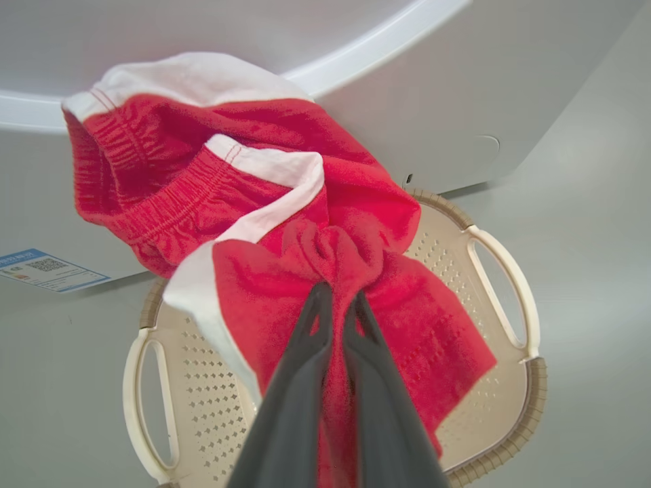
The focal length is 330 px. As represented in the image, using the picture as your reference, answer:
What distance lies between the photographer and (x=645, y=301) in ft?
1.257

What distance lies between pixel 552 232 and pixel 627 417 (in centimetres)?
23.3

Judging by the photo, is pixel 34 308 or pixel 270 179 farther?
pixel 34 308

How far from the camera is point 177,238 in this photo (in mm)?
155

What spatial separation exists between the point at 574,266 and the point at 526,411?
1.000ft

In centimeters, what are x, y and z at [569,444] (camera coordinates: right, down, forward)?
(26.1, 21.5, 32.1)

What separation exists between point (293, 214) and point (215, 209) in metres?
0.038

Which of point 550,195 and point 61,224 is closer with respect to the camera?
point 61,224

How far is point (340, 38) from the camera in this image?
0.218 metres

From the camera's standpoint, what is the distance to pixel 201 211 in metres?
0.157

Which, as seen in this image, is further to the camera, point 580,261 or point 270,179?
point 580,261

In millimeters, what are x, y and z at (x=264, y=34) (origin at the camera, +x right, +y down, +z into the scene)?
(-36, -124, 202)

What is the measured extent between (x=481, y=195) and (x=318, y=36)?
0.330 m

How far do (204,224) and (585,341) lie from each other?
1.439ft

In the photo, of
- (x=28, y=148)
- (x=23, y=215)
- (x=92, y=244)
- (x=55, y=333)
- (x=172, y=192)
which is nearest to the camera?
(x=172, y=192)

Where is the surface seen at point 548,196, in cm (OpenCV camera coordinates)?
(31.3, -6.7, 44.8)

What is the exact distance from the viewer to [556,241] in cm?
42.0

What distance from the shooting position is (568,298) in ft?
1.271

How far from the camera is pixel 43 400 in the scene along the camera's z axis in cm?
36.0

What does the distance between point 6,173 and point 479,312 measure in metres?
0.334

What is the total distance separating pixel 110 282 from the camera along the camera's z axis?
0.408 meters

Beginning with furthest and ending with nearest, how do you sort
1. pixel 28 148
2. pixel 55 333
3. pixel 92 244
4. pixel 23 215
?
1. pixel 55 333
2. pixel 92 244
3. pixel 23 215
4. pixel 28 148

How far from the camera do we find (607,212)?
0.436 meters
